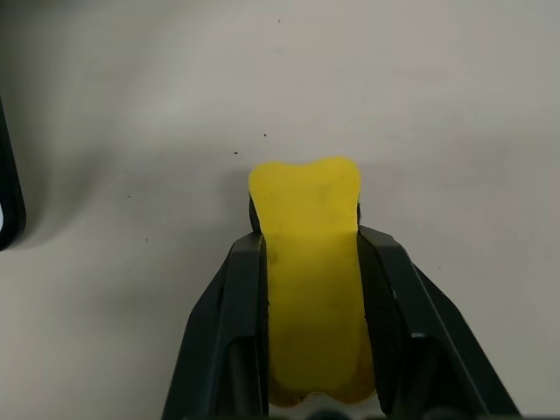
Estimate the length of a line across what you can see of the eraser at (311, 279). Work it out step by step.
Physical size ≈ 6.1 cm
Endpoints: (303, 165), (319, 392)
Apparent size = √((319 − 303)² + (392 − 165)²) = 228 px
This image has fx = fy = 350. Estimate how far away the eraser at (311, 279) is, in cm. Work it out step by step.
Distance = focal length × physical size ÷ apparent size = 350 × 6.1 ÷ 228 = 9.4 cm
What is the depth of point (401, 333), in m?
0.063
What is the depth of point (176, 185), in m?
0.119
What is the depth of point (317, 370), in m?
0.080
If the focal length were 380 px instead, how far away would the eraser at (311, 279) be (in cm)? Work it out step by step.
Distance = focal length × physical size ÷ apparent size = 380 × 6.1 ÷ 228 = 10.2 cm
